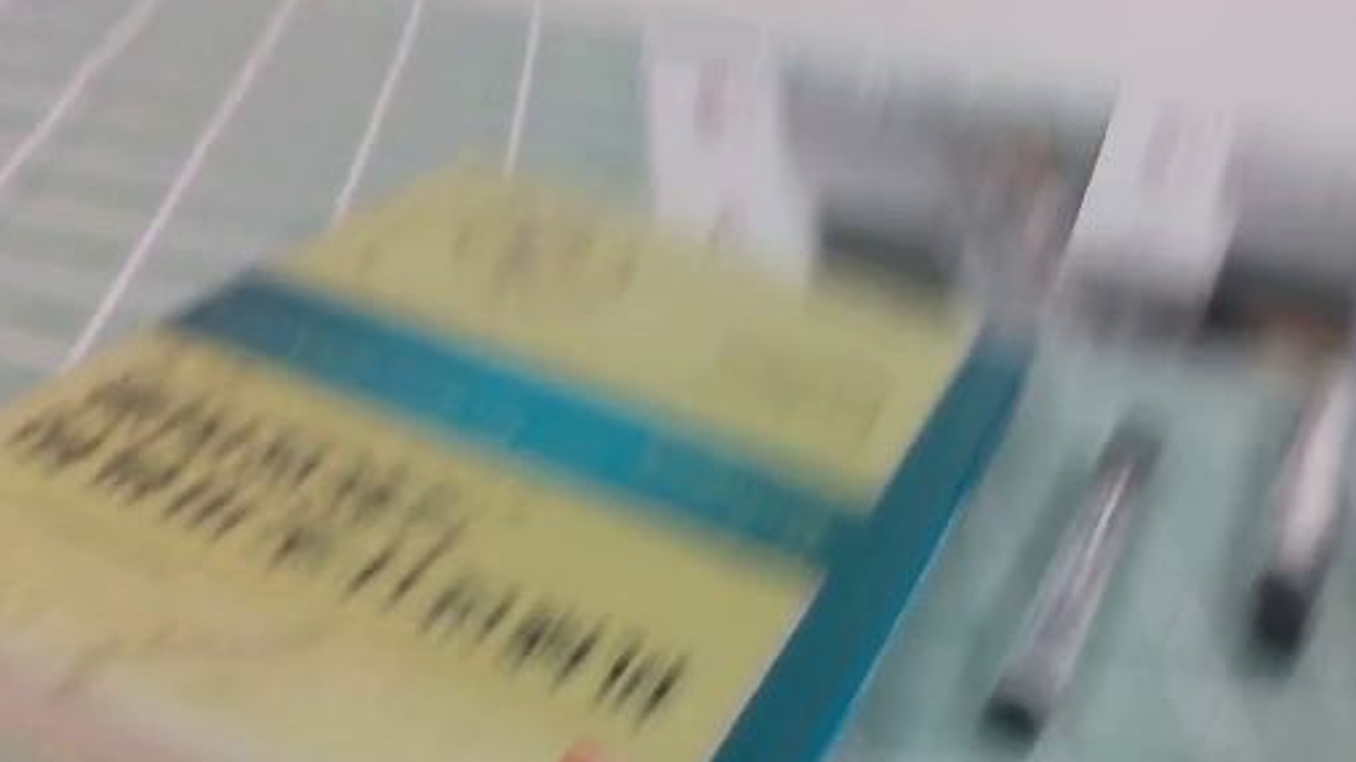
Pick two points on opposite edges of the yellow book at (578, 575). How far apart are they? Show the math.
Actual size ≈ 19.1 cm
Opposite edges: (111, 350), (848, 705)
Size in pixels = √((848 - 111)² + (705 - 350)²) = 818 px
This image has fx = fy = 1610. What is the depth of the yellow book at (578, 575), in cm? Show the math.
Depth = focal length · actual size / size in pixels = 1610 · 19.1 / 818 = 37.6 cm
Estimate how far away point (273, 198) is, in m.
0.513
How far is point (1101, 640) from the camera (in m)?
0.421
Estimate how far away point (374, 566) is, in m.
0.336
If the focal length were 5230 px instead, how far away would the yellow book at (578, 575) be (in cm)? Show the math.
Depth = focal length · actual size / size in pixels = 5230 · 19.1 / 818 = 122.1 cm
